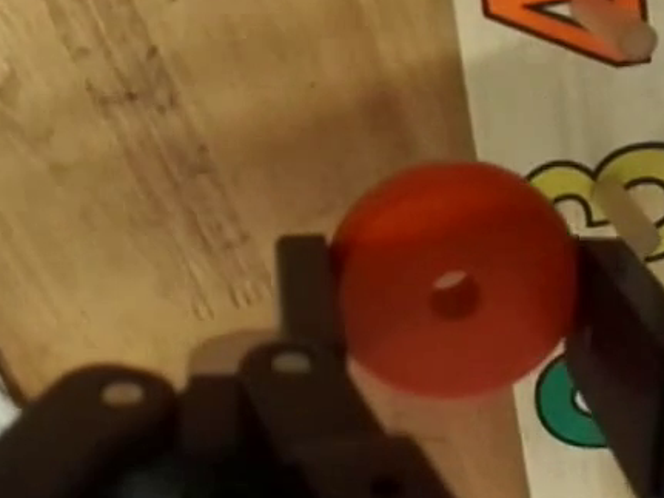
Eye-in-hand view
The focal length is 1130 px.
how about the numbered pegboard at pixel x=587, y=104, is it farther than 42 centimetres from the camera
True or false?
False.
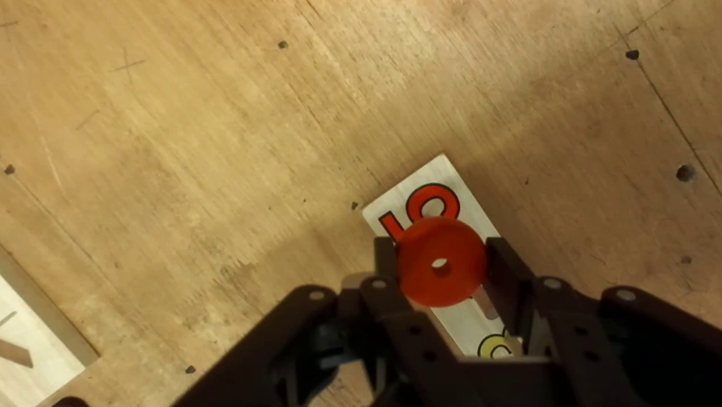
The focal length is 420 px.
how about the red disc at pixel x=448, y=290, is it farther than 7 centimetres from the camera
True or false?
True.
